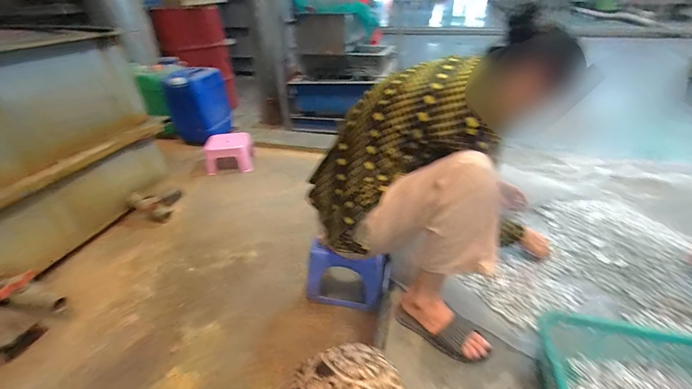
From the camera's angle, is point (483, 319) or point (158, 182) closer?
point (483, 319)

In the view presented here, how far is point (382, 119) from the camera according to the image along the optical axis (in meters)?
0.689

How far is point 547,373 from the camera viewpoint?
0.670 metres

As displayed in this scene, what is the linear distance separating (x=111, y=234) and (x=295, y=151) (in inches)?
38.91

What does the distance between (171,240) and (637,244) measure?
1.612m

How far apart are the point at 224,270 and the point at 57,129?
0.723 metres

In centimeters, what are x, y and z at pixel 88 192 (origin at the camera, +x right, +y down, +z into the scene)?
(-112.1, -0.9, 138.2)

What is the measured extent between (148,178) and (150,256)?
0.448 meters

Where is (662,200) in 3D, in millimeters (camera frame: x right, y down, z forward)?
(1219, 21, 1222)

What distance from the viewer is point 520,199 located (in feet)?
3.528

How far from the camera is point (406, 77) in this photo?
720 millimetres

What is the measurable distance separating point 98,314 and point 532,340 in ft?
4.117

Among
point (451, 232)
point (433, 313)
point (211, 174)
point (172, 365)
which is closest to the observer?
point (451, 232)

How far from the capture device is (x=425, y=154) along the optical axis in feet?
2.297

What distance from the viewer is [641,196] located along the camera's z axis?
49.87 inches

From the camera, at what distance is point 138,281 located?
1120mm

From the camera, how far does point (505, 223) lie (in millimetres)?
847

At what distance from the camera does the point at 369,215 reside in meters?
0.714

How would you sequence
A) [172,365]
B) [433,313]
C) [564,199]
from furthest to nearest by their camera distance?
[564,199]
[172,365]
[433,313]

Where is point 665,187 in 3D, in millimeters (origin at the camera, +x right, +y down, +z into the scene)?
(1236, -27, 1224)

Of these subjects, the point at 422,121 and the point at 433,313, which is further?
the point at 433,313

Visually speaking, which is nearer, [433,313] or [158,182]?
[433,313]

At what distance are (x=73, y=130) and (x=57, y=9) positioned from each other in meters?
1.564
